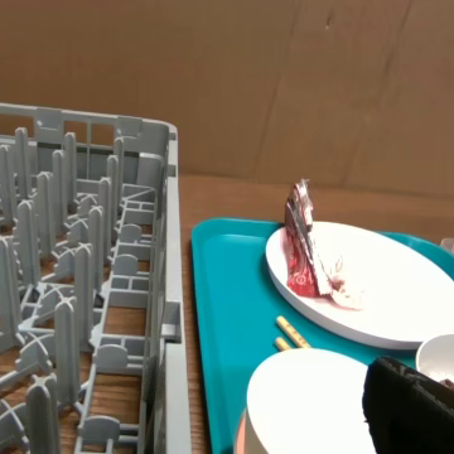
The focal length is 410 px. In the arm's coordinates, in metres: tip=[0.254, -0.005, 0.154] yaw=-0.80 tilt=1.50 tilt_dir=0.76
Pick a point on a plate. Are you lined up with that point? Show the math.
Plate: pixel (414, 309)
Going straight down, the gripper lands: below the image
Gap right in the image ~ 0.250 m
Gap up in the image ~ 0.226 m
Image right, in the arm's axes = (cos(yaw), sin(yaw)) = (cos(-0.80), sin(-0.80)) = (0.697, -0.717)
Image up, in the arm's axes = (-sin(yaw), cos(yaw)) = (0.717, 0.697)
Move = gap right * image right + gap up * image up = 0.250 * (0.697, -0.717) + 0.226 * (0.717, 0.697) = (0.336, -0.022) m
Target = tip + move = (0.254, -0.005) + (0.336, -0.022) = (0.590, -0.027) m
Distance to move = sqrt(0.336**2 + (-0.022)**2) = 0.337 m
Lined up (within 0.02 m)? 0.337 >= 0.02, so no
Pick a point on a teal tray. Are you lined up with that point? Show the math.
Teal tray: pixel (240, 302)
Going straight down, the gripper lands: below the image
Gap right in the image ~ 0.084 m
Gap up in the image ~ 0.222 m
Image right, in the arm's axes = (cos(yaw), sin(yaw)) = (cos(-0.80), sin(-0.80)) = (0.697, -0.717)
Image up, in the arm's axes = (-sin(yaw), cos(yaw)) = (0.717, 0.697)
Move = gap right * image right + gap up * image up = 0.084 * (0.697, -0.717) + 0.222 * (0.717, 0.697) = (0.218, 0.095) m
Target = tip + move = (0.254, -0.005) + (0.218, 0.095) = (0.472, 0.090) m
Distance to move = sqrt(0.218**2 + 0.095**2) = 0.238 m
Lined up (within 0.02 m)? 0.238 >= 0.02, so no
